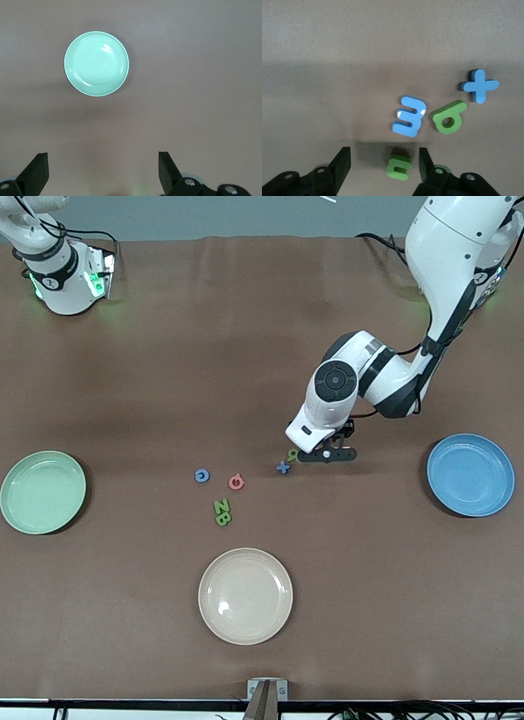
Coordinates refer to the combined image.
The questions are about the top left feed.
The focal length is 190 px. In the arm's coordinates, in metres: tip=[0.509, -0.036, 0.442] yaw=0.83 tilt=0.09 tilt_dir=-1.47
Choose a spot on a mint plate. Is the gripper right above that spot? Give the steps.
Mint plate: at (96, 64)
Spot straight below the gripper: (118, 82)
Offset right in the image ≈ -0.070 m
Offset up in the image ≈ 0.055 m
Image right, in the arm's axes = (cos(yaw), sin(yaw)) = (cos(0.83), sin(0.83)) = (0.675, 0.738)
Image up, in the arm's axes = (-sin(yaw), cos(yaw)) = (-0.738, 0.675)
Move = offset right × image right + offset up × image up = -0.070 × (0.675, 0.738) + 0.055 × (-0.738, 0.675) = (-0.088, -0.015) m
New position = tip + move = (0.509, -0.036) + (-0.088, -0.015) = (0.421, -0.051) m
Length of the move = √((-0.088)² + (-0.015)²) = 0.089 m
Lined up (within 0.02 m)? 0.089 ≥ 0.02, so no
